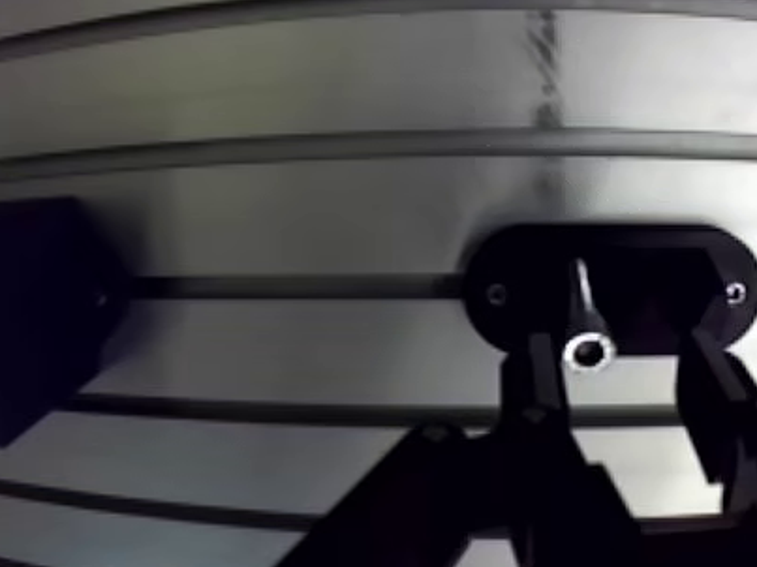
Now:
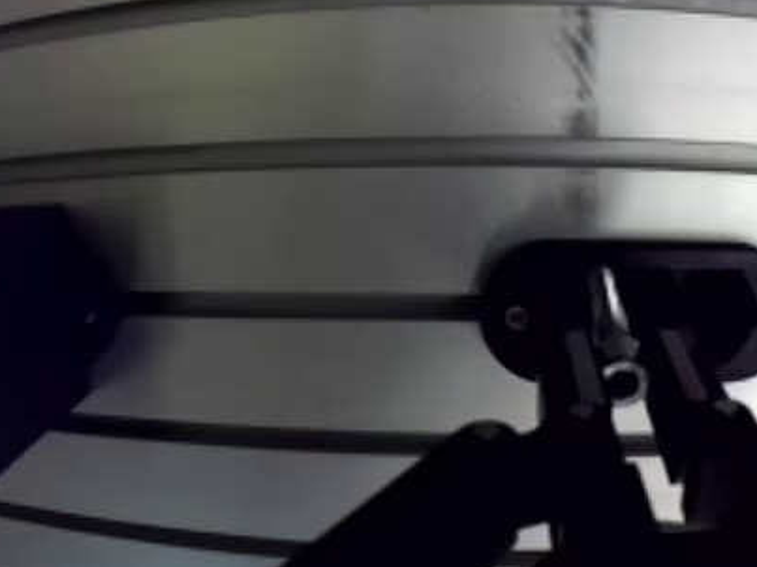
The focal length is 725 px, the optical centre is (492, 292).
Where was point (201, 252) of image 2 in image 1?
[204, 240]
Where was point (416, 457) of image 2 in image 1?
[399, 436]
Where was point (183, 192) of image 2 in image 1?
[187, 185]
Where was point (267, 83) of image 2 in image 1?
[263, 84]
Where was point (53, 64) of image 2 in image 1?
[68, 69]
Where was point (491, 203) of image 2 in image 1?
[467, 191]
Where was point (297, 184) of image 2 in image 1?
[291, 176]
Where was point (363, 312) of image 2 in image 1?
[352, 294]
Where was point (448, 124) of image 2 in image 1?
[426, 119]
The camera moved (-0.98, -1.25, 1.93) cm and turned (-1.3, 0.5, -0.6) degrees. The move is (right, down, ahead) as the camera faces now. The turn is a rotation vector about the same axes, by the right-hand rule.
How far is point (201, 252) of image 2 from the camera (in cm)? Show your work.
Match in image 1: (204, 240)
Lens distortion: too large to triangulate
Estimated depth ≈ 22.9 cm
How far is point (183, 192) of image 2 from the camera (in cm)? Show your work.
Match in image 1: (187, 185)
Lens distortion: too large to triangulate
Estimated depth ≈ 22.3 cm
